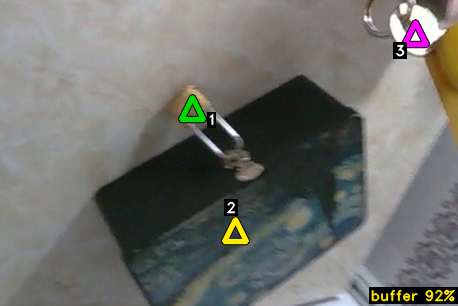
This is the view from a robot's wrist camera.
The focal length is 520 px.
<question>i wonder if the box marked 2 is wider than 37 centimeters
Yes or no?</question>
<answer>no</answer>
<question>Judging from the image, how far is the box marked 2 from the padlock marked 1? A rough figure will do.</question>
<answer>approximately 11 centimeters</answer>
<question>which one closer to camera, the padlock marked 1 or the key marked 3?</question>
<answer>the key</answer>
